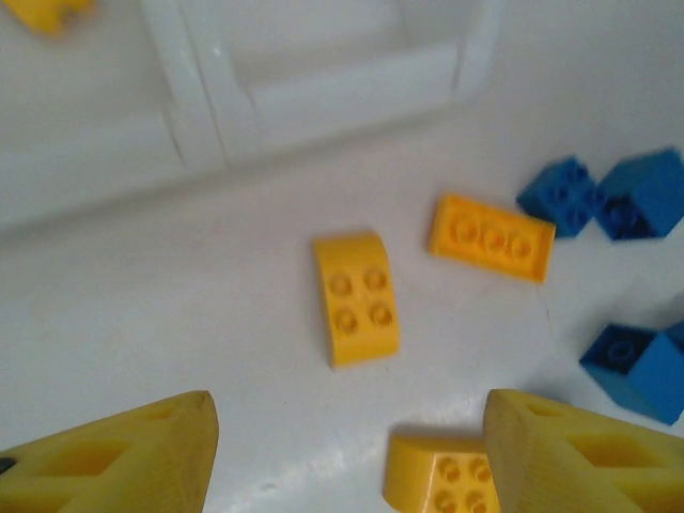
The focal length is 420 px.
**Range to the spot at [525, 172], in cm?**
I'd estimate 23.2 cm.

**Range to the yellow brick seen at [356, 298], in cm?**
I'd estimate 18.9 cm.

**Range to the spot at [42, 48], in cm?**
I'd estimate 17.7 cm.

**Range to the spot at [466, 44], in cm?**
I'd estimate 17.5 cm.

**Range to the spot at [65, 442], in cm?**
I'd estimate 6.9 cm.

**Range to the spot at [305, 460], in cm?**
I'd estimate 20.1 cm.

